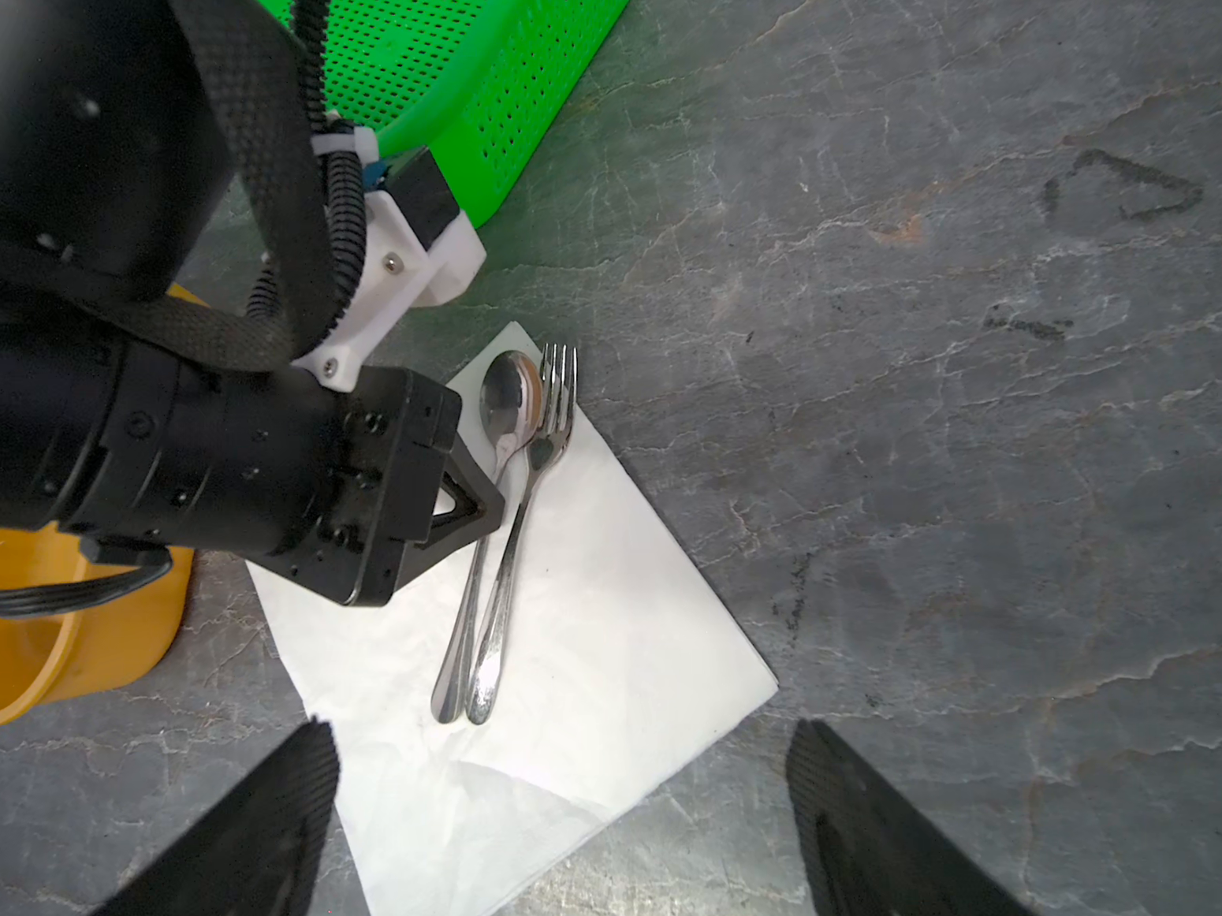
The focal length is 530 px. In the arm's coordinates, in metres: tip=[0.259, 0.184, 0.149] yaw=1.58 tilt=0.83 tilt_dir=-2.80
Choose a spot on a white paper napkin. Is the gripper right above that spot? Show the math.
White paper napkin: at (634, 678)
Spot straight below the gripper: (665, 681)
Error right in the picture ≈ -0.013 m
Error up in the picture ≈ 0.000 m
Picture right, in the arm's axes = (cos(yaw), sin(yaw)) = (cos(1.58), sin(1.58)) = (-0.009, 1.000)
Picture up, in the arm's axes = (-sin(yaw), cos(yaw)) = (-1.000, -0.009)
Move = error right · picture right + error up · picture up = -0.013 · (-0.009, 1.000) + 0.000 · (-1.000, -0.009) = (0.000, -0.013) m
New position = tip + move = (0.259, 0.184) + (0.000, -0.013) = (0.259, 0.171) m
Distance to move = √(0.000² + (-0.013)²) = 0.013 m
Lined up (within 0.02 m)? 0.013 < 0.02, so yes
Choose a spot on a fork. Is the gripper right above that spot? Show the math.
Fork: at (560, 359)
Spot straight below the gripper: (665, 681)
Error right in the picture ≈ -0.044 m
Error up in the picture ≈ 0.140 m
Picture right, in the arm's axes = (cos(yaw), sin(yaw)) = (cos(1.58), sin(1.58)) = (-0.009, 1.000)
Picture up, in the arm's axes = (-sin(yaw), cos(yaw)) = (-1.000, -0.009)
Move = error right · picture right + error up · picture up = -0.044 · (-0.009, 1.000) + 0.140 · (-1.000, -0.009) = (-0.140, -0.045) m
New position = tip + move = (0.259, 0.184) + (-0.140, -0.045) = (0.119, 0.139) m
Distance to move = √((-0.140)² + (-0.045)²) = 0.147 m
Lined up (within 0.02 m)? 0.147 ≥ 0.02, so no
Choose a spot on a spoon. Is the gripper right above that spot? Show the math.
Spoon: at (513, 385)
Spot straight below the gripper: (665, 681)
Error right in the picture ≈ -0.064 m
Error up in the picture ≈ 0.125 m
Picture right, in the arm's axes = (cos(yaw), sin(yaw)) = (cos(1.58), sin(1.58)) = (-0.009, 1.000)
Picture up, in the arm's axes = (-sin(yaw), cos(yaw)) = (-1.000, -0.009)
Move = error right · picture right + error up · picture up = -0.064 · (-0.009, 1.000) + 0.125 · (-1.000, -0.009) = (-0.124, -0.065) m
New position = tip + move = (0.259, 0.184) + (-0.124, -0.065) = (0.135, 0.119) m
Distance to move = √((-0.124)² + (-0.065)²) = 0.140 m
Lined up (within 0.02 m)? 0.140 ≥ 0.02, so no
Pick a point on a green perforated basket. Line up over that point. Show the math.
Green perforated basket: at (455, 70)
Spot straight below the gripper: (665, 681)
Error right in the picture ≈ -0.054 m
Error up in the picture ≈ 0.213 m
Picture right, in the arm's axes = (cos(yaw), sin(yaw)) = (cos(1.58), sin(1.58)) = (-0.009, 1.000)
Picture up, in the arm's axes = (-sin(yaw), cos(yaw)) = (-1.000, -0.009)
Move = error right · picture right + error up · picture up = -0.054 · (-0.009, 1.000) + 0.213 · (-1.000, -0.009) = (-0.213, -0.056) m
New position = tip + move = (0.259, 0.184) + (-0.213, -0.056) = (0.046, 0.128) m
Distance to move = √((-0.213)² + (-0.056)²) = 0.220 m
Lined up to begin with (within 0.02 m)? 0.220 ≥ 0.02, so no
